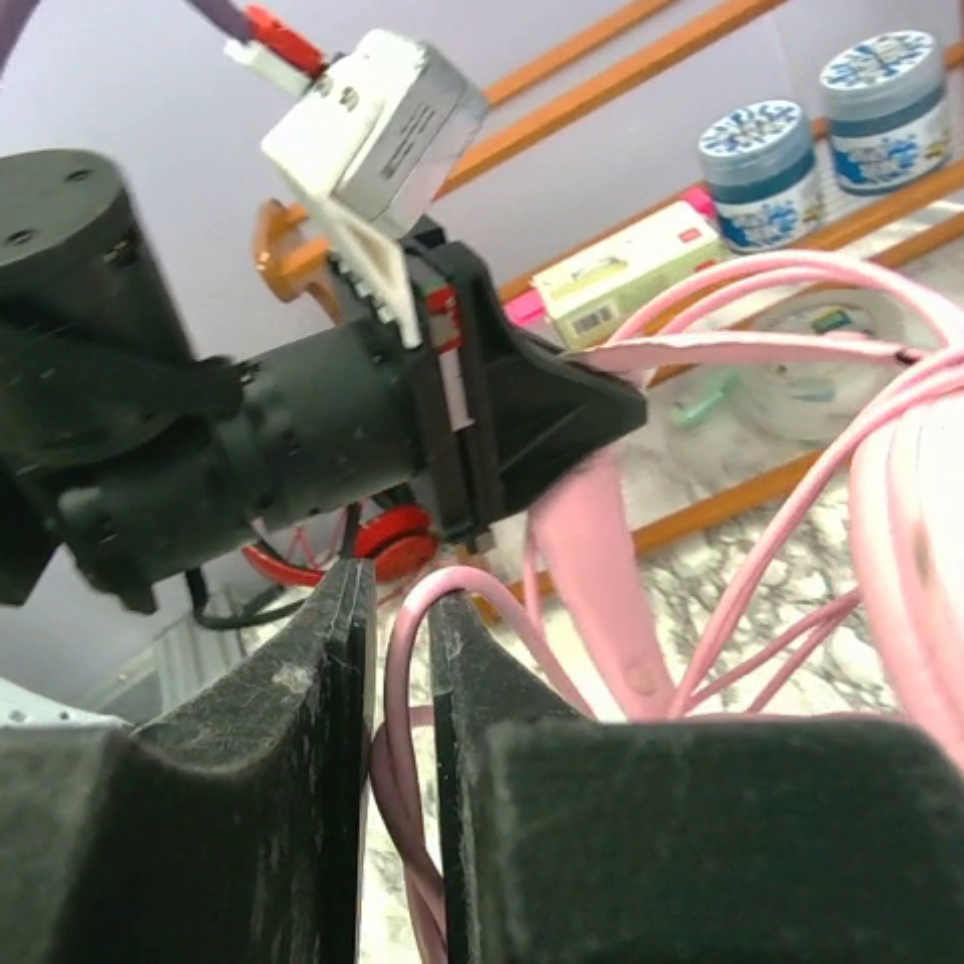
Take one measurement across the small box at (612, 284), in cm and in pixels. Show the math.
Physical size ~ 11.3 cm
Endpoints: (550, 317), (716, 231)
Size in the image = sqrt((716 - 550)**2 + (317 - 231)**2) = 187 px
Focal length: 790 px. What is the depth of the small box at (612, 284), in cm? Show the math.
Distance from the camera = focal length * physical size / size in the image = 790 * 11.3 / 187 = 47.7 cm
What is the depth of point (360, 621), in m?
0.117
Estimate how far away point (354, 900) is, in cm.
10.9
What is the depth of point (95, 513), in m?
0.222
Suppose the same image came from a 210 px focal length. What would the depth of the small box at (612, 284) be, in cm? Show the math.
Distance from the camera = focal length * physical size / size in the image = 210 * 11.3 / 187 = 12.7 cm
